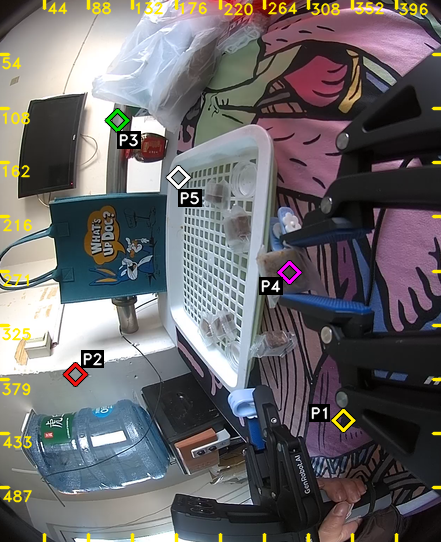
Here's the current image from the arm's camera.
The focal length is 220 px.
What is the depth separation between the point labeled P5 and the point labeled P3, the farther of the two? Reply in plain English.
Close to 79 mm.
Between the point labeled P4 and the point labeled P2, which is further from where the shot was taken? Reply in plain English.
The point labeled P2, by depth.
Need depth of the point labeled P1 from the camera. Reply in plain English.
150 mm, roughly.
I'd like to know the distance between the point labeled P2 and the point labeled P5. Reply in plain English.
Estimated: 574 mm.
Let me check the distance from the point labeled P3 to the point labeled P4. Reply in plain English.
Around 606 mm.
